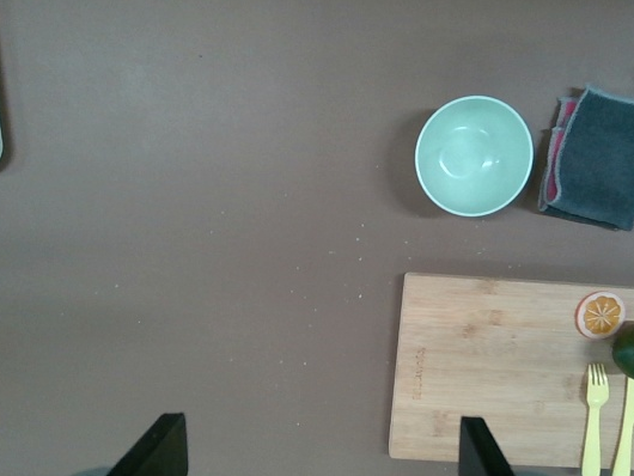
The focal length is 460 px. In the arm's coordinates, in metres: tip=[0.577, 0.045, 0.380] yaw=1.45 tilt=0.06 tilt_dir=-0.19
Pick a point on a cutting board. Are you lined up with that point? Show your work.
Cutting board: at (494, 349)
Spot straight below the gripper: (346, 253)
Offset right in the image: about 0.174 m
Offset up in the image: about -0.116 m
Image right, in the arm's axes = (cos(yaw), sin(yaw)) = (cos(1.45), sin(1.45)) = (0.121, 0.993)
Image up, in the arm's axes = (-sin(yaw), cos(yaw)) = (-0.993, 0.121)
Move = offset right * image right + offset up * image up = 0.174 * (0.121, 0.993) + (-0.116) * (-0.993, 0.121) = (0.136, 0.159) m
Goal = tip + move = (0.577, 0.045) + (0.136, 0.159) = (0.713, 0.204) m
Distance to move = sqrt(0.136^2 + 0.159^2) = 0.209 m
Lined up (within 0.02 m)? 0.209 >= 0.02, so no
